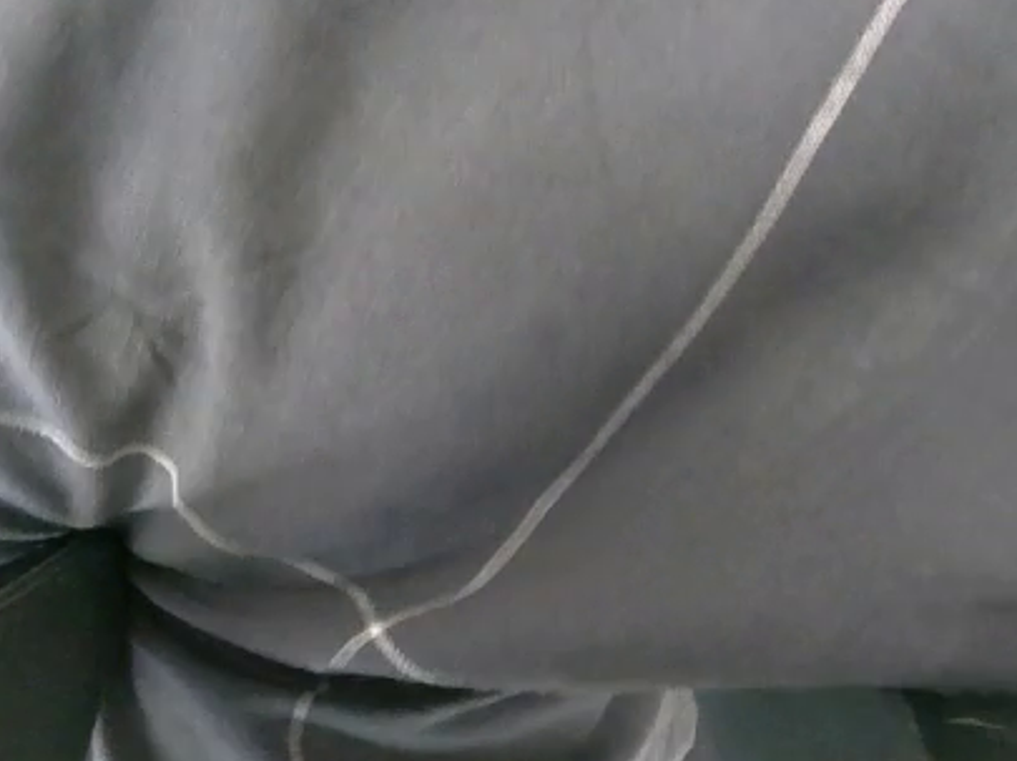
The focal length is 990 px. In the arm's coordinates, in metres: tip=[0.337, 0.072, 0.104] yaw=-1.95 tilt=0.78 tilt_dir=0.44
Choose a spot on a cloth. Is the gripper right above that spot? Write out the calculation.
Cloth: at (583, 275)
Going straight down, the gripper lands at: (398, 546)
Gap right in the picture ≈ 0.044 m
Gap up in the picture ≈ 0.053 m
Picture right, in the arm's axes = (cos(yaw), sin(yaw)) = (cos(-1.95), sin(-1.95)) = (-0.370, -0.929)
Picture up, in the arm's axes = (-sin(yaw), cos(yaw)) = (0.929, -0.370)
Move = gap right × picture right + gap up × picture up = 0.044 × (-0.370, -0.929) + 0.053 × (0.929, -0.370) = (0.033, -0.060) m
New position = tip + move = (0.337, 0.072) + (0.033, -0.060) = (0.370, 0.012) m
Length of the move = √(0.033² + (-0.060)²) = 0.068 m
Lined up (within 0.02 m)? 0.068 ≥ 0.02, so no
